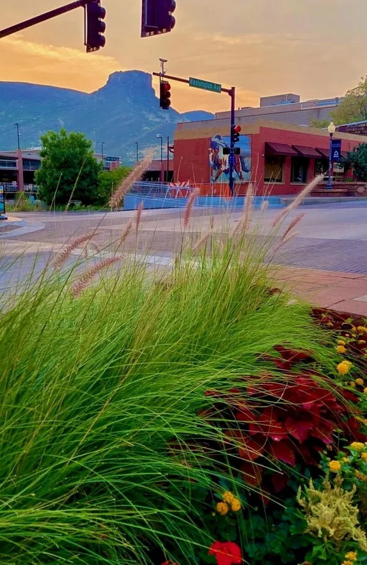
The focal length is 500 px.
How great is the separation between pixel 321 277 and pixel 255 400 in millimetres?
4476

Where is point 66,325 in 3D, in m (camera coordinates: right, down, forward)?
(-0.53, 0.19, 2.23)

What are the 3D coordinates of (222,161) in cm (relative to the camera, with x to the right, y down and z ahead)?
(287, -899, 3684)

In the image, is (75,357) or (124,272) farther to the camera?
(124,272)

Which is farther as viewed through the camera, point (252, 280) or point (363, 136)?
point (363, 136)

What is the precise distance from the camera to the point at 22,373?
1.65 m

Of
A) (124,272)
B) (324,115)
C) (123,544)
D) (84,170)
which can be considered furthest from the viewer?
(324,115)

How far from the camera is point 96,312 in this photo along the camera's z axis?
236 centimetres

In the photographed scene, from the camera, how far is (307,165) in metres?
42.6

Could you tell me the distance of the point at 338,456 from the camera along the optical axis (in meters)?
1.88

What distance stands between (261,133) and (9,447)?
36.6 metres

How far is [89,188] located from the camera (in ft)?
129

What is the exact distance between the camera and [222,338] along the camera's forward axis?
2.41m

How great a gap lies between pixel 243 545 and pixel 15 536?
2.61 feet

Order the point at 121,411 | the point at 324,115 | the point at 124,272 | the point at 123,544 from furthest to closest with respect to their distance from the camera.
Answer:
the point at 324,115 > the point at 124,272 > the point at 121,411 > the point at 123,544

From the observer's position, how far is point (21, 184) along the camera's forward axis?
231 feet

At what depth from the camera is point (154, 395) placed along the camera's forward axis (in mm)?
1645

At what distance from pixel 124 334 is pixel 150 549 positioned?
31.9 inches

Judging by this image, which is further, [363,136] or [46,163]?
[363,136]

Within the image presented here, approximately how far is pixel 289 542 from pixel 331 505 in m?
0.21

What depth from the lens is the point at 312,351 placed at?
8.39 feet

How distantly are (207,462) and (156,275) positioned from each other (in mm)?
1596

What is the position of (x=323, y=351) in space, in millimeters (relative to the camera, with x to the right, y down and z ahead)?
(720, 358, 2561)
